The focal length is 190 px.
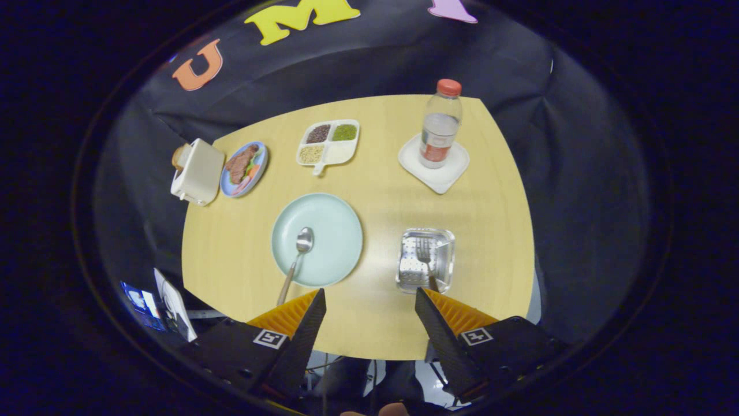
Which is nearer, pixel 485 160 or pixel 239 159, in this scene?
pixel 485 160

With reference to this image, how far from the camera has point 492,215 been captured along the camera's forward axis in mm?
327

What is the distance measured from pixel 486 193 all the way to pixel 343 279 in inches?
14.00

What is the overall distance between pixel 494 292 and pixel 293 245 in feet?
1.41

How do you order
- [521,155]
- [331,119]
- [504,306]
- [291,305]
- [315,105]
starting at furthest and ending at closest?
[521,155] > [315,105] > [331,119] > [504,306] > [291,305]

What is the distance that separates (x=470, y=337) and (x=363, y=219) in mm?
319

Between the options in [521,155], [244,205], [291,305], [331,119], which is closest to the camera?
[291,305]

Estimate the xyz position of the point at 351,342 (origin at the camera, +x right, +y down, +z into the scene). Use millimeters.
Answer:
(-46, 301, 279)

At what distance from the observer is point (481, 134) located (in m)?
0.40

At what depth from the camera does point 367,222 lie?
0.36 meters

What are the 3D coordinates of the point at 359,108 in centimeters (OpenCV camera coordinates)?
(-4.6, -36.9, 49.5)

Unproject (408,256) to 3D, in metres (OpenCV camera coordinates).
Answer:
(0.060, 0.092, 0.318)

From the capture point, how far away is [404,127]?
43.6cm

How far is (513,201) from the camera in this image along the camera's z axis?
0.33 meters

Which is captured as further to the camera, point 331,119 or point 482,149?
point 331,119

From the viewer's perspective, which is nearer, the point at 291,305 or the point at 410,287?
the point at 291,305

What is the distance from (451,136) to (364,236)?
0.26m

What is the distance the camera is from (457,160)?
0.37 m

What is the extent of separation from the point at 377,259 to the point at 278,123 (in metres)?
0.63

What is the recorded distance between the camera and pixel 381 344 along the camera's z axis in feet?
0.89

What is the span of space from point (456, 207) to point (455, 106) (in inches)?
8.62

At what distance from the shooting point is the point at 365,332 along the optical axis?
0.936 ft

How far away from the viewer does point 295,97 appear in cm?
53.2
